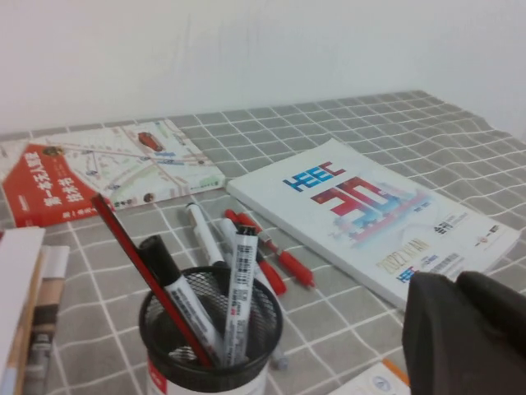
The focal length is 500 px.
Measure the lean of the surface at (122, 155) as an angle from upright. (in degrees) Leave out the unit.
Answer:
89
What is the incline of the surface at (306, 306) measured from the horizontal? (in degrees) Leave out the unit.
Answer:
0
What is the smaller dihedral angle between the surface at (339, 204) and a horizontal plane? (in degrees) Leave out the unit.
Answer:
0
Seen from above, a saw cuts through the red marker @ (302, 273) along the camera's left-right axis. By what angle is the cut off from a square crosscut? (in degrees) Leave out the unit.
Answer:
40
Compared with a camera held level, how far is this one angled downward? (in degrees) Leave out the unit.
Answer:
32
